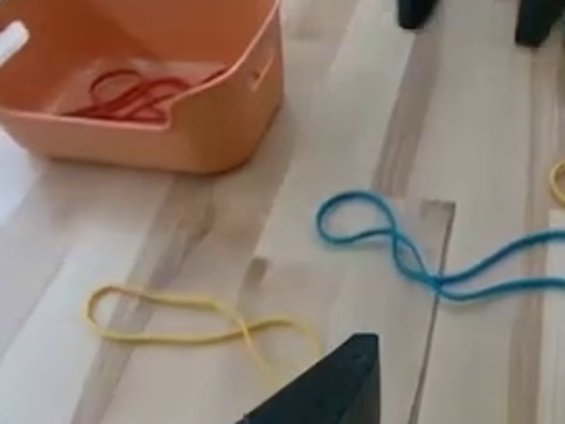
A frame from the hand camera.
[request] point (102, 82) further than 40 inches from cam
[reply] No
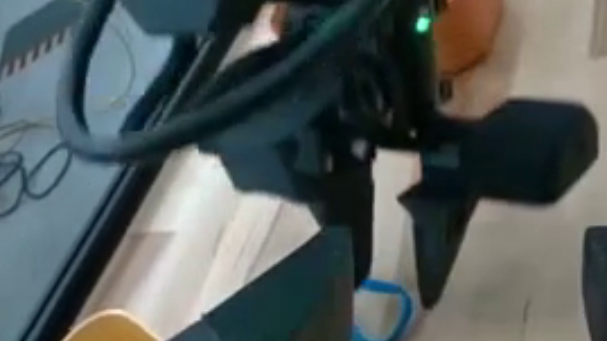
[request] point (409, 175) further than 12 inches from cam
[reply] Yes
